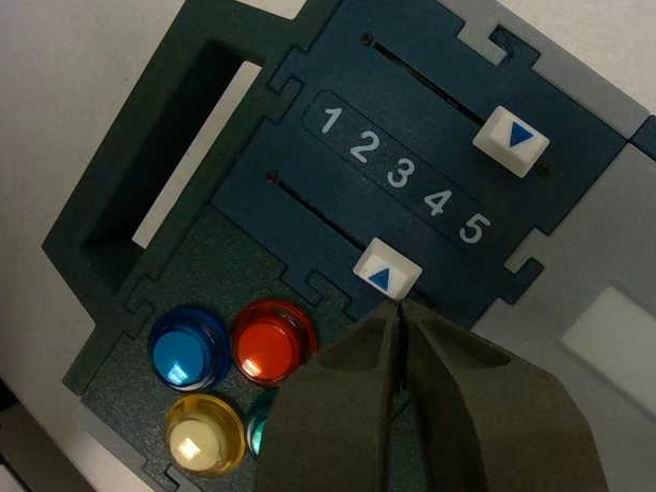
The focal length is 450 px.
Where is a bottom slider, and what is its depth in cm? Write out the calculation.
Location: (388, 270)
Endpoints: (362, 253), (411, 287)
Size in pixels = √((411 − 362)² + (287 − 253)²) = 60 px
Physical size ≈ 1.9 cm
Depth = focal length × physical size / size in pixels = 450 × 1.9 / 60 = 14.2 cm
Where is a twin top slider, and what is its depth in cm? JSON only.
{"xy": [511, 141], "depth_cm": 12.7}
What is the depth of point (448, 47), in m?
0.141
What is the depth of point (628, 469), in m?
0.147
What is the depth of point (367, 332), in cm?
10.9
